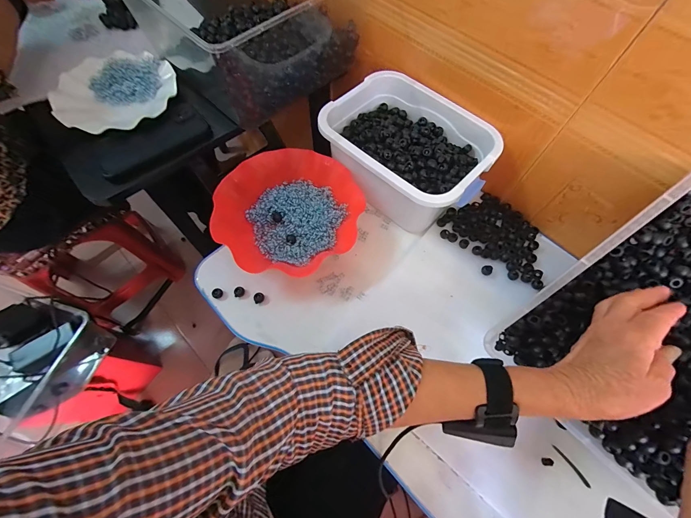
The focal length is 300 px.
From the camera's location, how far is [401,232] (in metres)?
0.52

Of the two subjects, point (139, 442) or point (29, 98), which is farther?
point (29, 98)

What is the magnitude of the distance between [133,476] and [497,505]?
1.323ft

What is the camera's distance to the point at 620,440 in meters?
0.33

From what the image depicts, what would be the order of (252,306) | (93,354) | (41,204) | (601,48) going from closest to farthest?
(601,48) < (252,306) < (41,204) < (93,354)

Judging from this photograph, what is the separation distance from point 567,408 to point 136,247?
1.20 meters

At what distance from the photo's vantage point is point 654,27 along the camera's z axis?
0.964 ft

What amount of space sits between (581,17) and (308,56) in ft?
1.14

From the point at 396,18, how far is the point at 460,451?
0.63 meters

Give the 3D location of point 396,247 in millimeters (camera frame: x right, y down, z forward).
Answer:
(84, -20, 509)

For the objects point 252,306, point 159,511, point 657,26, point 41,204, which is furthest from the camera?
point 41,204

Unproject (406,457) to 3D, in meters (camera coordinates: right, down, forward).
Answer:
(0.077, 0.253, 0.386)

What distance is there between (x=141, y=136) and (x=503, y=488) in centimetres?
69.1

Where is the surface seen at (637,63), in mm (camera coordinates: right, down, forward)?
(302, -203, 318)

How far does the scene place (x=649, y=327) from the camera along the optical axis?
0.27m

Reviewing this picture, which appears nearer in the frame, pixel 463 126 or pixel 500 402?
pixel 500 402

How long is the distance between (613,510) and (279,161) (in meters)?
0.59

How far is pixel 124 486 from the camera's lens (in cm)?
15.1

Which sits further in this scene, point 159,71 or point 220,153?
point 220,153

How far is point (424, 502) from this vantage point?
1.203 ft

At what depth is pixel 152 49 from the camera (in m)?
0.52

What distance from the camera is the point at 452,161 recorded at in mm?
469

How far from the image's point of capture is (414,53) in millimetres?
500
